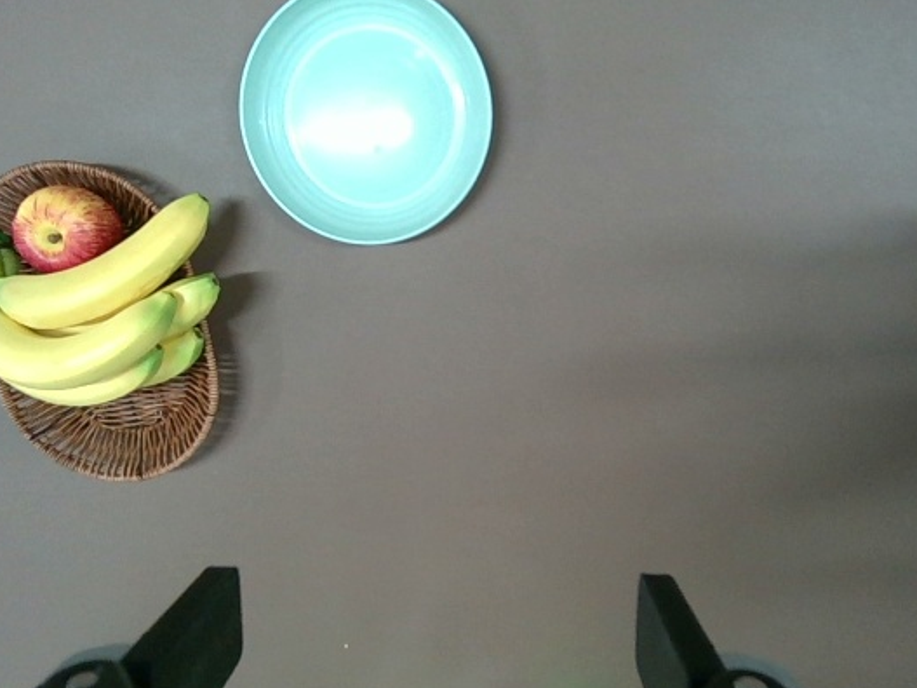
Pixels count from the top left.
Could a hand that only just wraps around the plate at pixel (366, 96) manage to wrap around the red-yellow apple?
Yes.
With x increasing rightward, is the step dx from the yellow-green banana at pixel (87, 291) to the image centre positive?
Yes.
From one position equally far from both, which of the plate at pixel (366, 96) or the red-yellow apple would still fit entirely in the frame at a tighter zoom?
The red-yellow apple.
